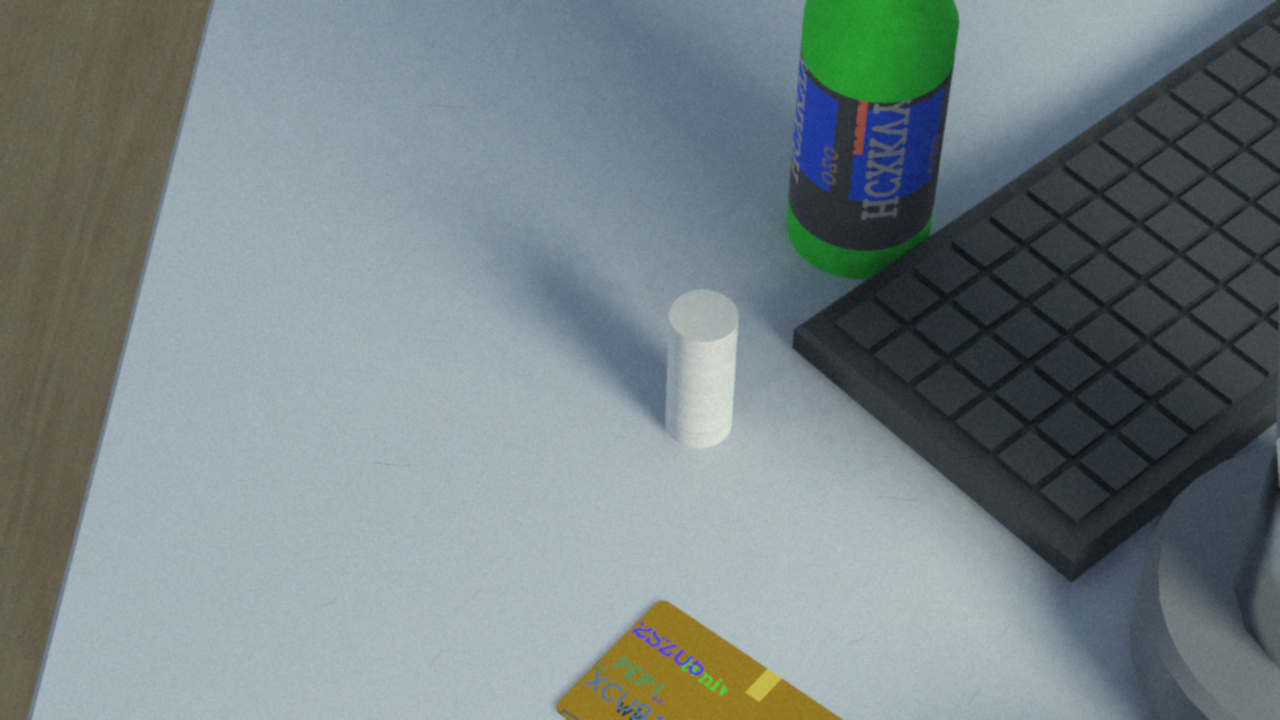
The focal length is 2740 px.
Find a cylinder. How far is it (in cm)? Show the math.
Pixel: (701, 368)
Endpoints: (667, 367), (734, 370)
Span in the image = sqrt((734 - 667)^2 + (370 - 367)^2) = 67 px
Actual span ≈ 2.2 cm
Distance = focal length * actual span / span in the image = 2740 * 2.2 / 67 = 90.0 cm
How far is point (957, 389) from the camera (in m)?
0.908
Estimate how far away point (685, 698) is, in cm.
84.7
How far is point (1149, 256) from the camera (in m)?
0.948
